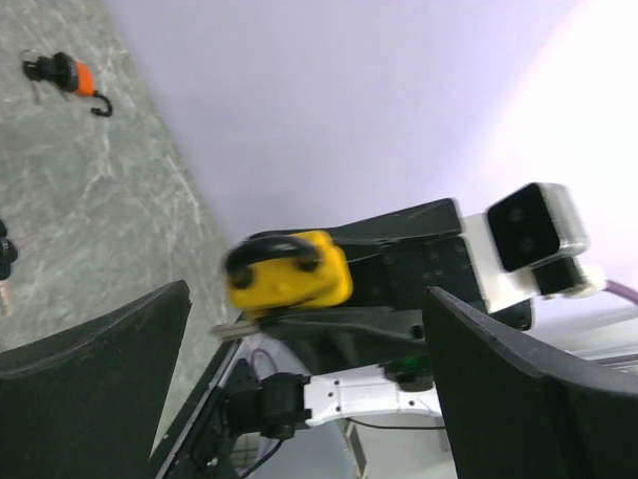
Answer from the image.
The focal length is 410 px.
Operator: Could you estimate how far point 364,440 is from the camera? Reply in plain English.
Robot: In camera coordinates, point 364,440 has a depth of 44.6 in.
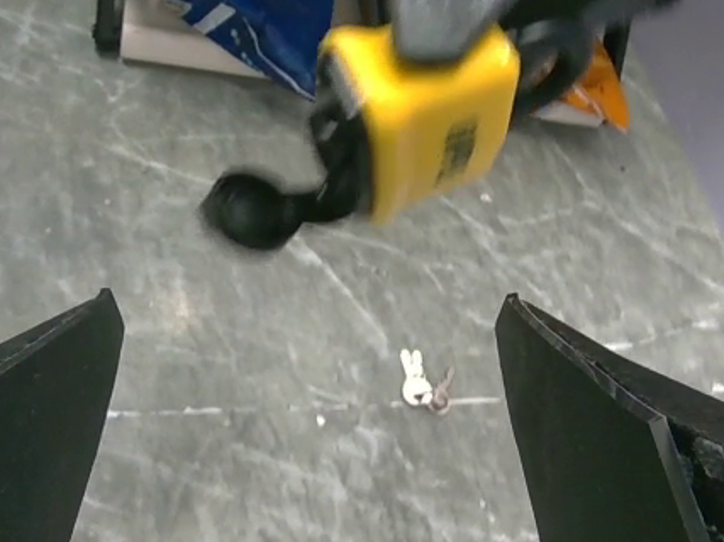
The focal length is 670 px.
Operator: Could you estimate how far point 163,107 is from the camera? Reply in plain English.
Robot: In camera coordinates, point 163,107 has a depth of 20.0 in.
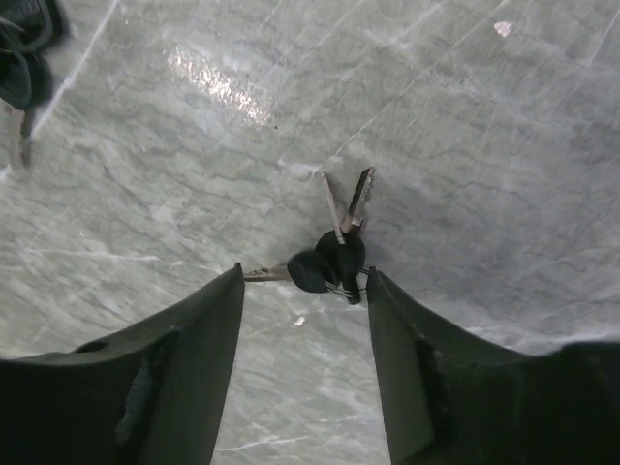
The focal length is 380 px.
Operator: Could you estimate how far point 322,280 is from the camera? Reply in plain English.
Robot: In camera coordinates, point 322,280 has a depth of 6.6 in.
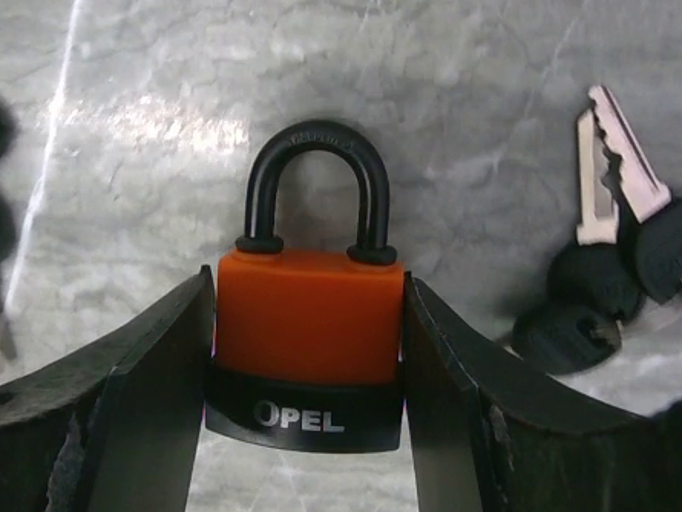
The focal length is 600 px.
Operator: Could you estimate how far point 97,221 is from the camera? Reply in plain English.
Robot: In camera coordinates, point 97,221 has a depth of 6.1 in.
